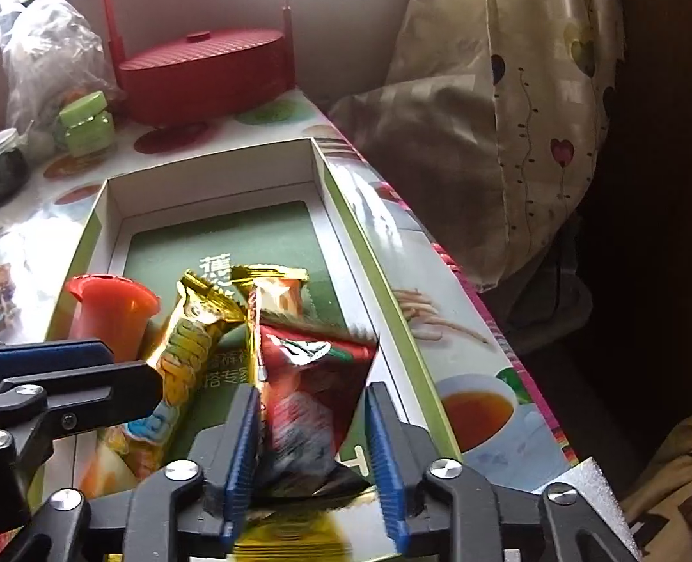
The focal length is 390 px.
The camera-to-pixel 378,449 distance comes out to 3.6 in.
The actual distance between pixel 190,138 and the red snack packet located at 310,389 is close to 13.2 in.
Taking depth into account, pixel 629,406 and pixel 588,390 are 4.4 in apart.
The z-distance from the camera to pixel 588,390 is 29.4 in.
